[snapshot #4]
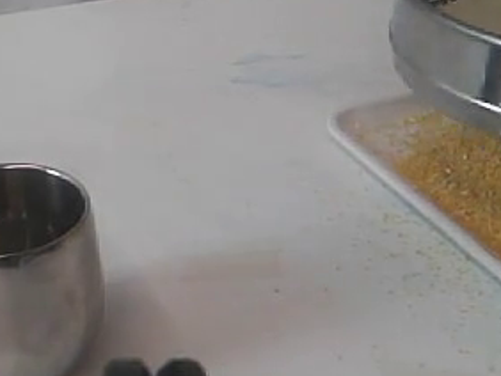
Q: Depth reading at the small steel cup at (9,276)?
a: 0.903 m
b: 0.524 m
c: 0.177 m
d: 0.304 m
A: d
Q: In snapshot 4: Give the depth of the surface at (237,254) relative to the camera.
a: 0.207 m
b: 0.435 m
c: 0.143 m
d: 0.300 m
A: b
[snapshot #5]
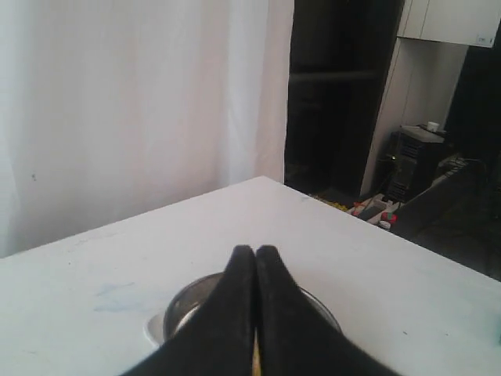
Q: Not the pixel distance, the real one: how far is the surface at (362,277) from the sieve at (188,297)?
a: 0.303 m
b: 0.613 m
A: a
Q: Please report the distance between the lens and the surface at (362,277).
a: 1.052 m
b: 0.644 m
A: b
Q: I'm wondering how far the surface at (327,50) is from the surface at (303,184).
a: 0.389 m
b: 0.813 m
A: b
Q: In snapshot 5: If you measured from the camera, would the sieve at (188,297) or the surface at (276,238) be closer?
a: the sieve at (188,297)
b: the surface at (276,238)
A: a
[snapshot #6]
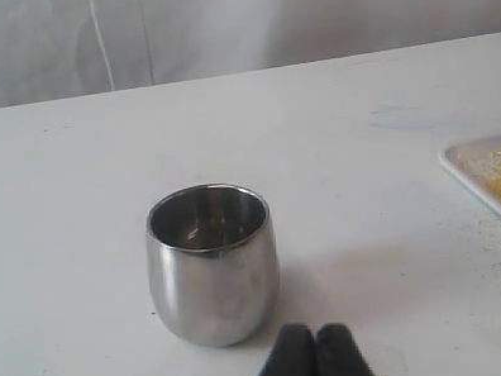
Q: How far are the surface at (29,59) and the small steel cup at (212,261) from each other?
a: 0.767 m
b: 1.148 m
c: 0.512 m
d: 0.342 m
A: c
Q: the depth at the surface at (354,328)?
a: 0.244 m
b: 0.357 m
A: b
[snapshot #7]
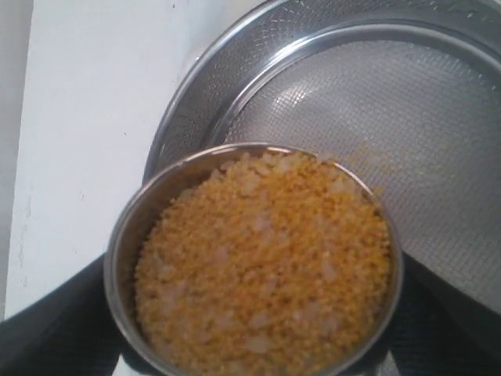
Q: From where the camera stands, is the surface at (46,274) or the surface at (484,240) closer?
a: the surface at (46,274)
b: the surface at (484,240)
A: b
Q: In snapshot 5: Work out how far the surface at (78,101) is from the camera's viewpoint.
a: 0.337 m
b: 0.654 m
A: b
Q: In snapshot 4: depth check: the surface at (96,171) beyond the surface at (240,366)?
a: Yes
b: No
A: a
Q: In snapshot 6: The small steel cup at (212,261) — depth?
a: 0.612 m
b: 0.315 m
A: b
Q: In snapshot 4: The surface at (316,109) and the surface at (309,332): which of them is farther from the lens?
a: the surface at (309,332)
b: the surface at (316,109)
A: b
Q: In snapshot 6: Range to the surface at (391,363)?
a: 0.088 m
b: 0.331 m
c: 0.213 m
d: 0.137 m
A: b
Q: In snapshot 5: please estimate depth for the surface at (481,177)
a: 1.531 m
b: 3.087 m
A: b
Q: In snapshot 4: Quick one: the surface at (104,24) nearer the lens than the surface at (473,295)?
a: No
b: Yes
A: a
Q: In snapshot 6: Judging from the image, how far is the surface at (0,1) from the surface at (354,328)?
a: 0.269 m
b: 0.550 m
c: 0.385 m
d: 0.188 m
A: b
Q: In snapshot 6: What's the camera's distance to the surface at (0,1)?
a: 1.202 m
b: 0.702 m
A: b
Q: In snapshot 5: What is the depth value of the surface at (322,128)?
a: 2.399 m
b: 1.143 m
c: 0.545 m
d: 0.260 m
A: a
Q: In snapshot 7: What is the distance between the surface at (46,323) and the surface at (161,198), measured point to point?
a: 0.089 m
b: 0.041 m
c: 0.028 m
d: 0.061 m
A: b
